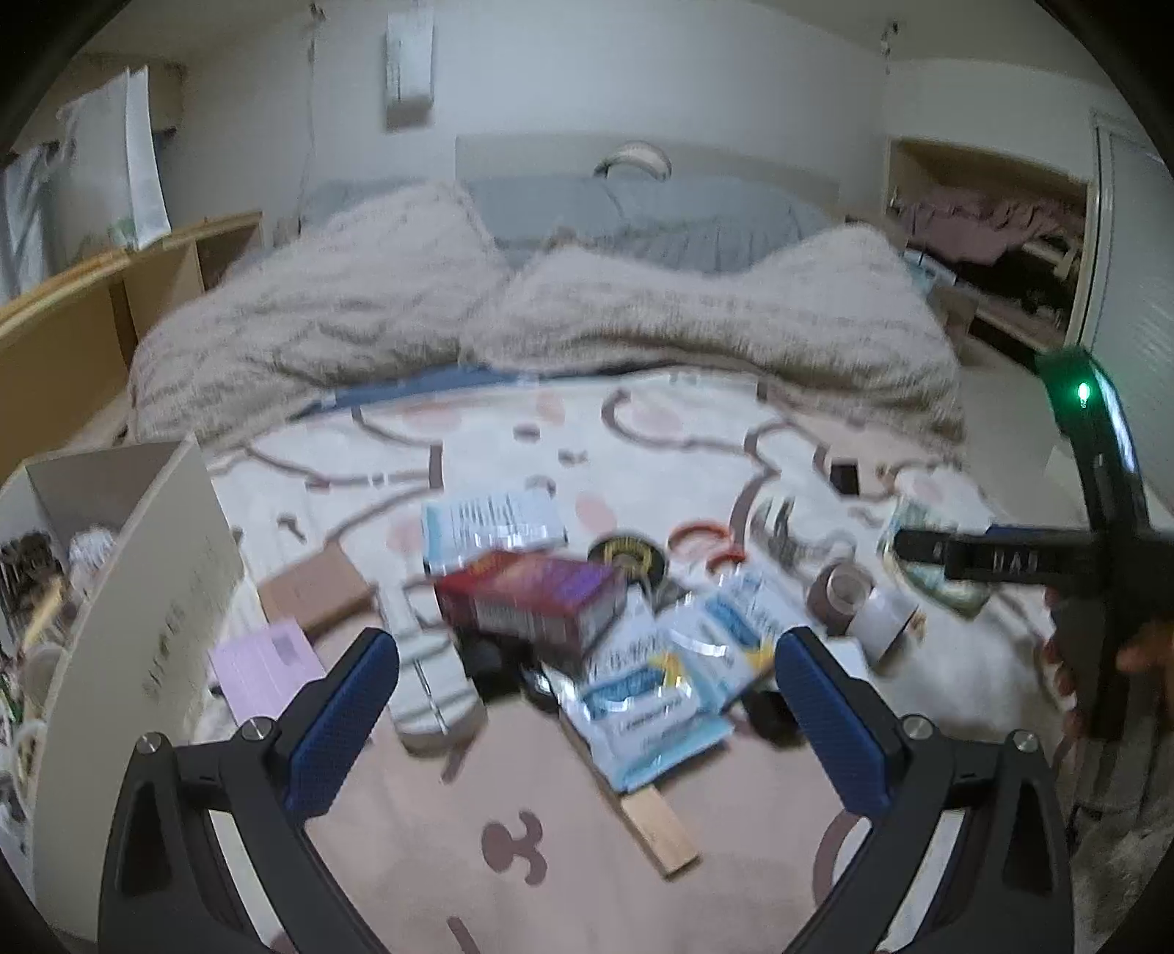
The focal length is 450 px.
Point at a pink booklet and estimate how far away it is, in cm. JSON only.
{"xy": [263, 667], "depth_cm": 19.5}
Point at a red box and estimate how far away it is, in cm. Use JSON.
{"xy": [560, 604], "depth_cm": 21.2}
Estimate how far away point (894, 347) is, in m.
0.426
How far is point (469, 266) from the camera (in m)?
0.633
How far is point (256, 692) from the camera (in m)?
0.181
